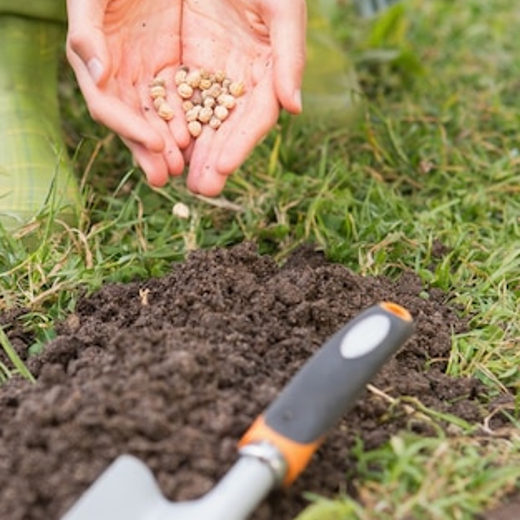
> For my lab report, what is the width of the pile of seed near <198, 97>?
2.0 inches
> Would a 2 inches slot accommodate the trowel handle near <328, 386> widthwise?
Yes
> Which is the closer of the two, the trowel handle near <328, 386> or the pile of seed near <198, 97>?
The trowel handle
